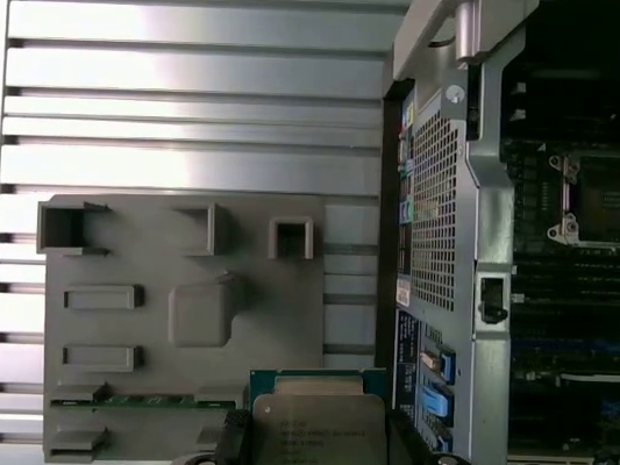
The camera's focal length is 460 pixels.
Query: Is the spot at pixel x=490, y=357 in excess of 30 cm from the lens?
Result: no
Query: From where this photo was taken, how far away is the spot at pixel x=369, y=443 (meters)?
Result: 0.140 m
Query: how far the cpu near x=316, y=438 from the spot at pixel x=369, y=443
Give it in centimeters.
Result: 1.6 cm
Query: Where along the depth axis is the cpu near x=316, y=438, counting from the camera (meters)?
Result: 0.140 m
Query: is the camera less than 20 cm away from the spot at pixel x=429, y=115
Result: no
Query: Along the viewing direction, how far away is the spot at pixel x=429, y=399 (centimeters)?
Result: 23.4 cm
